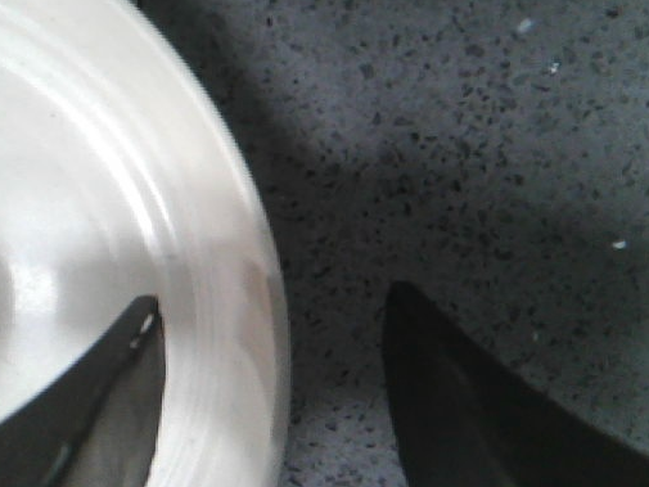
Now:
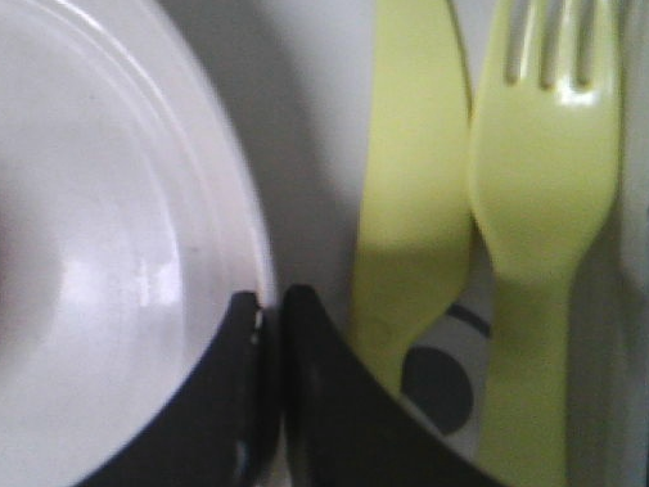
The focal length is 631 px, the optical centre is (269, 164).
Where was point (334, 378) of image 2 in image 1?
on the gripper
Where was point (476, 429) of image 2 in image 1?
out of view
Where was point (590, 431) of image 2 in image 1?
out of view
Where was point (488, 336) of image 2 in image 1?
out of view
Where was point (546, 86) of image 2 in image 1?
out of view
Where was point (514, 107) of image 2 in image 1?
out of view
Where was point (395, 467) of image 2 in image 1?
on the gripper
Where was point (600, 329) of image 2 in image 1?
out of view
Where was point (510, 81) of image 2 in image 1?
out of view
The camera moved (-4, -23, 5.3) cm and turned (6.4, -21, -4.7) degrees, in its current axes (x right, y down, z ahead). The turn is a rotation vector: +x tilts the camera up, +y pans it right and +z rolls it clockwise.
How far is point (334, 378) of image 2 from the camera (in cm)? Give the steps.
Match in image 1: it moves with the camera, so can't triangulate
Estimated depth ≈ 8.2 cm
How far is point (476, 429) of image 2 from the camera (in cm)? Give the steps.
Match in image 1: out of view, so can't triangulate
Estimated depth ≈ 11.8 cm
